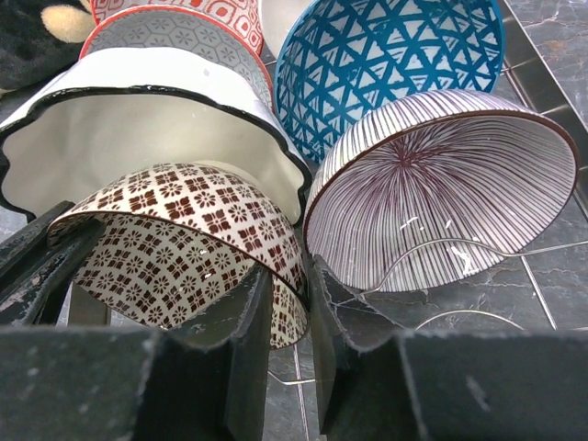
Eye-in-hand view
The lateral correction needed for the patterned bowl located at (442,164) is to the right.
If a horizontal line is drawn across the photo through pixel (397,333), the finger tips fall above it.
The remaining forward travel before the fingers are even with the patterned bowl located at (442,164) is 6 cm.
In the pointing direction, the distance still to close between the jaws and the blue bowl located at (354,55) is 14 cm.
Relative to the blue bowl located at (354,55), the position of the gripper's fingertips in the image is lower.
